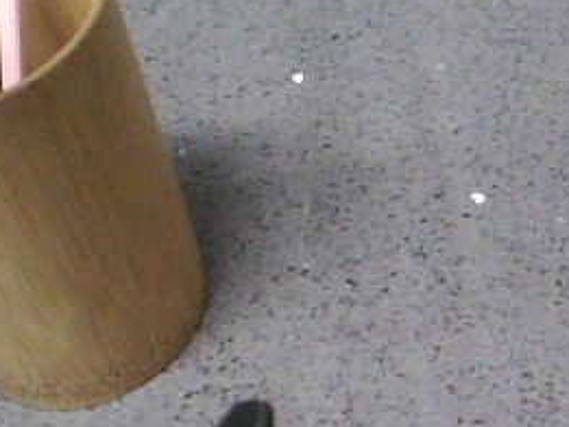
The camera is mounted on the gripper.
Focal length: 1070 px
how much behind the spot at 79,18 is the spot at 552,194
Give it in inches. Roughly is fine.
3
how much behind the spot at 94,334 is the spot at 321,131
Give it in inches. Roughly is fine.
4
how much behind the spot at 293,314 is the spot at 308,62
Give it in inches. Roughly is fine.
3
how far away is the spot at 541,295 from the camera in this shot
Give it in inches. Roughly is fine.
14
